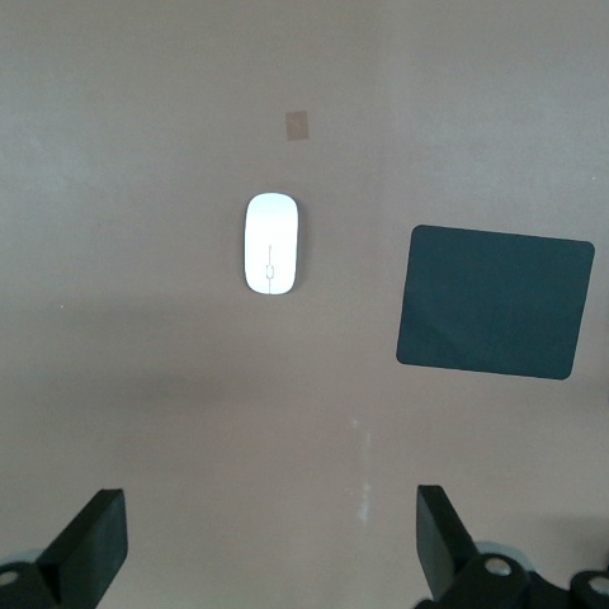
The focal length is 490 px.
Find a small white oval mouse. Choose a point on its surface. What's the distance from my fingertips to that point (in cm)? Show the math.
Where the fingertips would meet: at (273, 495), depth ≈ 16.4 cm
Small white oval mouse: at (270, 225), depth ≈ 54.1 cm
Ahead = object depth - fingertip depth = 54.1 - 16.4 = 37.7 cm
Right of the fingertips ≈ -2.7 cm
Down from the fingertips ≈ -15.5 cm
Total distance = sqrt(ahead^2 + right^2 + down^2) = sqrt(37.7^2 + (-2.7)^2 + (-15.5)^2) = 40.9 cm
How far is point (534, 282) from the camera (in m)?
0.560
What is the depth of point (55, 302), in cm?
58.3
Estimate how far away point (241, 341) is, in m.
0.584
